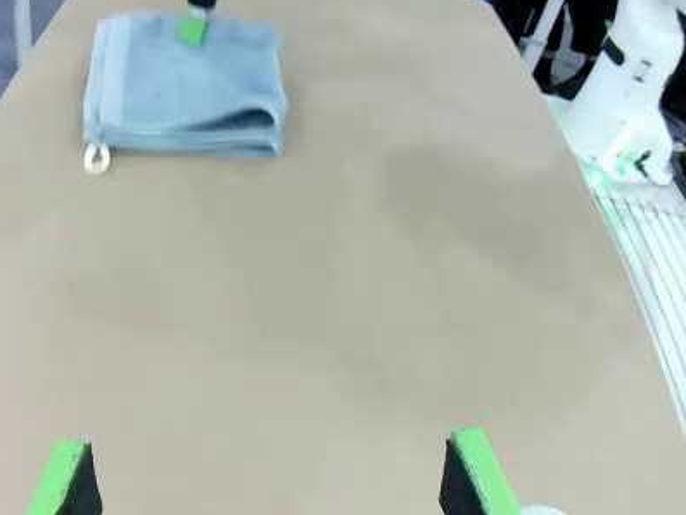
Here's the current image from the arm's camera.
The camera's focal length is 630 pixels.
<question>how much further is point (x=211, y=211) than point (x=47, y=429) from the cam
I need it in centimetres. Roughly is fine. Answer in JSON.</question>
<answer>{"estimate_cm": 15}</answer>
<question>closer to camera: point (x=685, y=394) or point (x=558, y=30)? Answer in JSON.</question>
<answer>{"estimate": "point (x=685, y=394)"}</answer>
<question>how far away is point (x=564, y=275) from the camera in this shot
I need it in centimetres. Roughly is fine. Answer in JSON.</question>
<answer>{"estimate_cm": 53}</answer>
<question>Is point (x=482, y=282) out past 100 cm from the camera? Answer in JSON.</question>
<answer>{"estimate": false}</answer>
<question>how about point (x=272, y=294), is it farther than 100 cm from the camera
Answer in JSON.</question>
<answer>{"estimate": false}</answer>
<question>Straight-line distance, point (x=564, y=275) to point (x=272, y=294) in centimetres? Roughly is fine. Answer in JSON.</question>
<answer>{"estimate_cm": 26}</answer>
